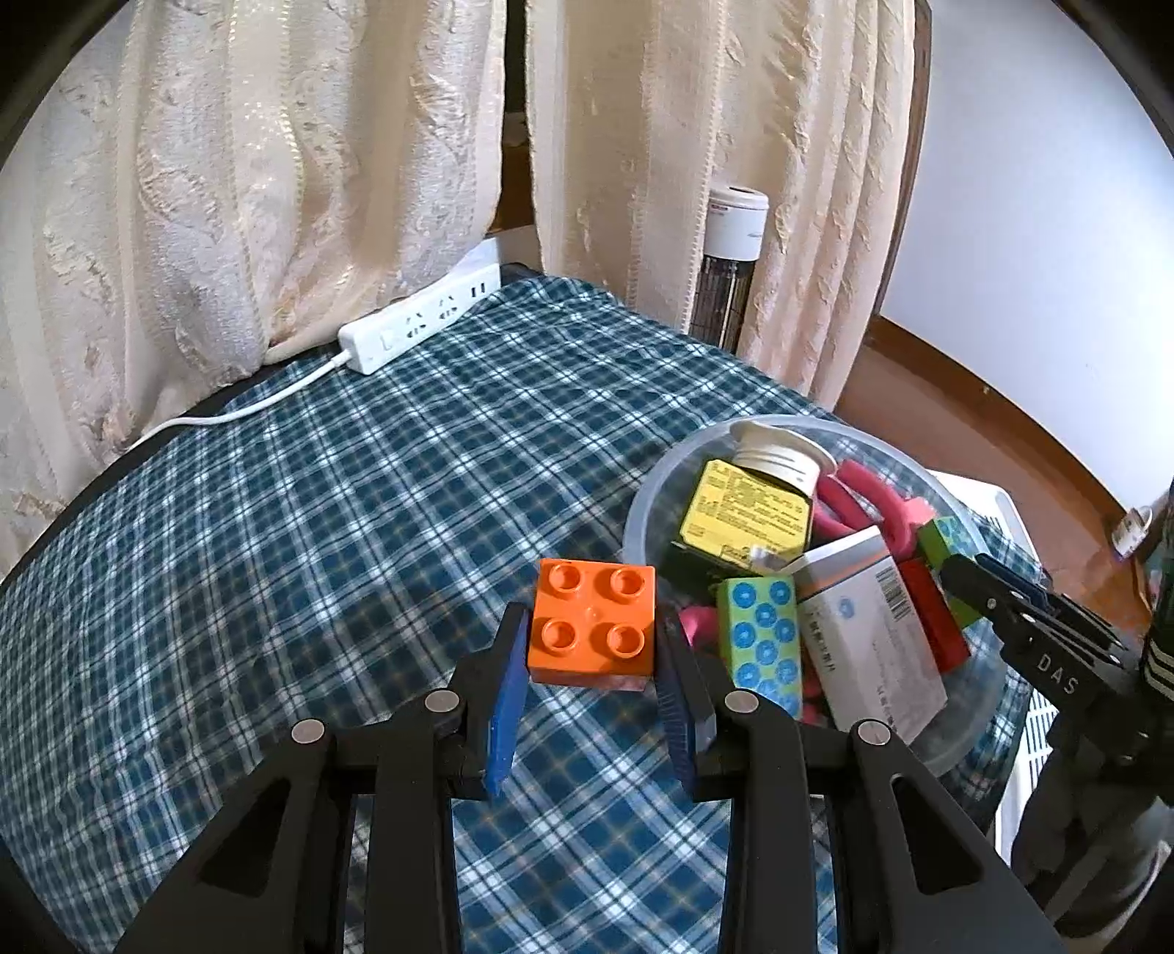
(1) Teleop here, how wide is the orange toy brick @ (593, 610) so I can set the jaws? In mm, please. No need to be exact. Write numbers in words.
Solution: thirty-one millimetres
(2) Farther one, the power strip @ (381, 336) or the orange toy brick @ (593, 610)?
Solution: the power strip
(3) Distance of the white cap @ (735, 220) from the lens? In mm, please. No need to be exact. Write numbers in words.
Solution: four hundred ninety millimetres
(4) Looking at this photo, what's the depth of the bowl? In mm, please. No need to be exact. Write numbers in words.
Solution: two hundred twenty-seven millimetres
